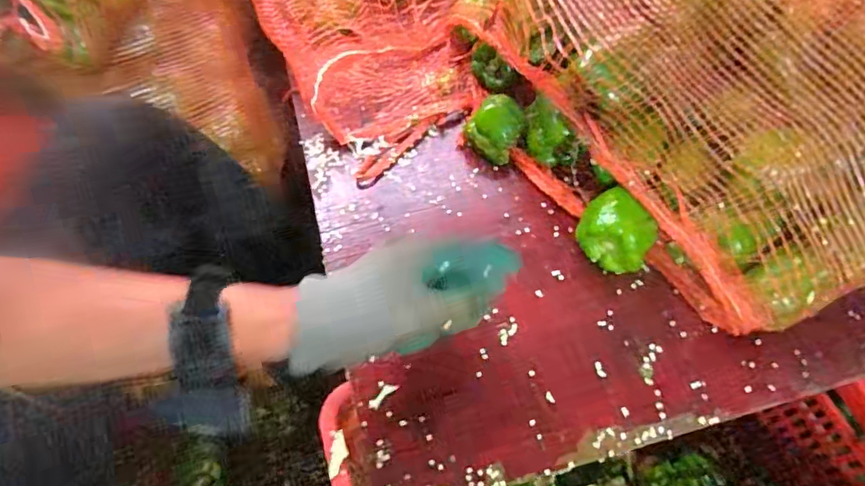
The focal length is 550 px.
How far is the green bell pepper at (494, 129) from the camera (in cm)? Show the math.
Endpoints: (515, 101), (477, 152)
True size ≈ 6.8 cm
Size in the image = √((515 − 477)² + (152 − 101)²) = 64 px
Distance from the camera = focal length × true size ÷ size in the image = 550 × 6.8 ÷ 64 = 58.4 cm
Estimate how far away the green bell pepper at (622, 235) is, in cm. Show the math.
Endpoints: (583, 211), (644, 267)
True size ≈ 7.7 cm
Size in the image = √((644 − 583)² + (267 − 211)²) = 83 px
Distance from the camera = focal length × true size ÷ size in the image = 550 × 7.7 ÷ 83 = 51.0 cm
